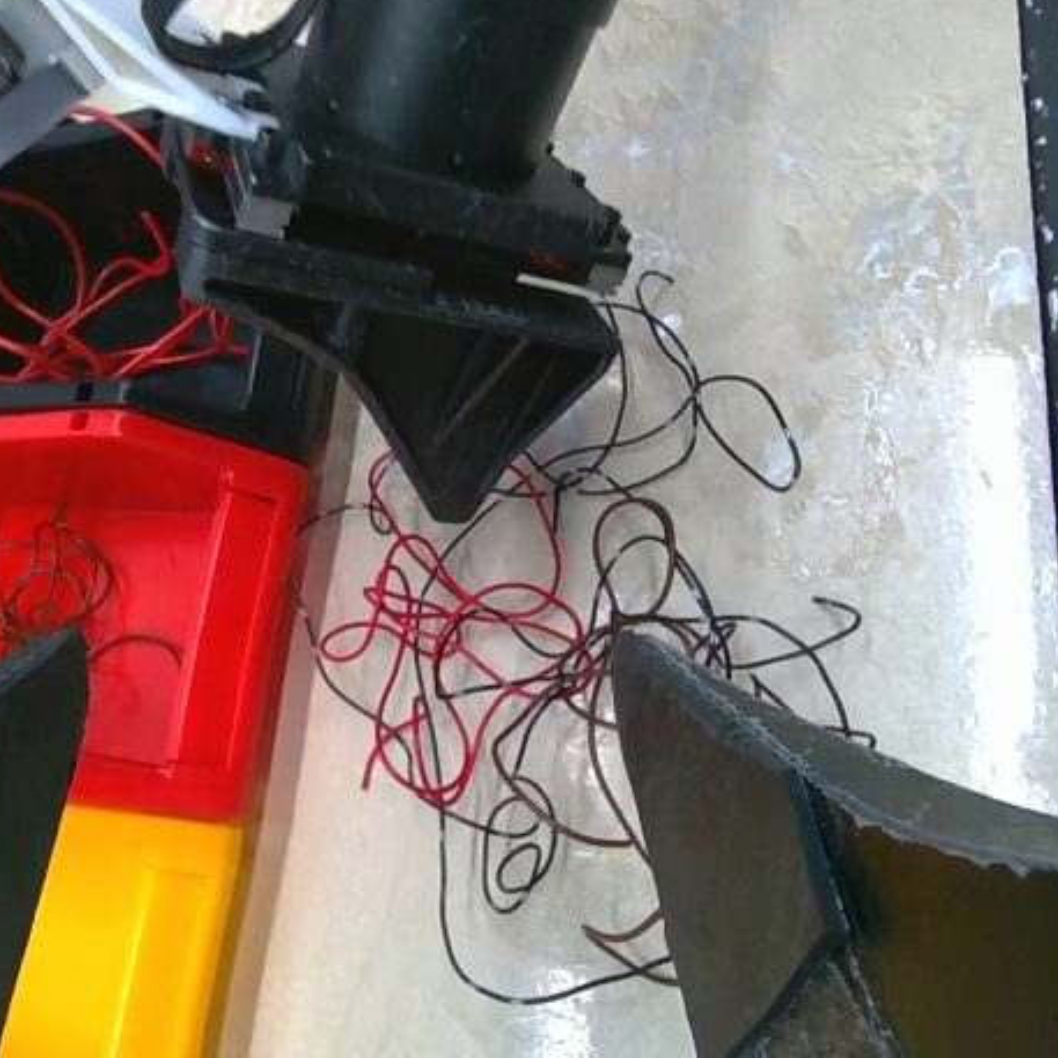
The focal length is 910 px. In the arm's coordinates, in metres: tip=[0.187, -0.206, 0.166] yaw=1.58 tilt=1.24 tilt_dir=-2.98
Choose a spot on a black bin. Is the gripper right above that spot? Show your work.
Black bin: at (260, 399)
Spot straight below the gripper: (571, 751)
Error right in the picture ≈ -0.088 m
Error up in the picture ≈ 0.118 m
Picture right, in the arm's axes = (cos(yaw), sin(yaw)) = (cos(1.58), sin(1.58)) = (-0.009, 1.000)
Picture up, in the arm's axes = (-sin(yaw), cos(yaw)) = (-1.000, -0.009)
Move = error right × picture right + error up × picture up = -0.088 × (-0.009, 1.000) + 0.118 × (-1.000, -0.009) = (-0.117, -0.089) m
New position = tip + move = (0.187, -0.206) + (-0.117, -0.089) = (0.070, -0.295) m
Length of the move = √((-0.117)² + (-0.089)²) = 0.147 m
Lined up (within 0.02 m)? 0.147 ≥ 0.02, so no
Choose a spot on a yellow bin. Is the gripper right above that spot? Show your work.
Yellow bin: at (116, 978)
Spot straight below the gripper: (571, 751)
Error right in the picture ≈ -0.132 m
Error up in the picture ≈ -0.065 m
Picture right, in the arm's axes = (cos(yaw), sin(yaw)) = (cos(1.58), sin(1.58)) = (-0.009, 1.000)
Picture up, in the arm's axes = (-sin(yaw), cos(yaw)) = (-1.000, -0.009)
Move = error right × picture right + error up × picture up = -0.132 × (-0.009, 1.000) + (-0.065) × (-1.000, -0.009) = (0.066, -0.131) m
New position = tip + move = (0.187, -0.206) + (0.066, -0.131) = (0.253, -0.337) m
Length of the move = √(0.066² + (-0.131)²) = 0.147 m
Lined up (within 0.02 m)? 0.147 ≥ 0.02, so no
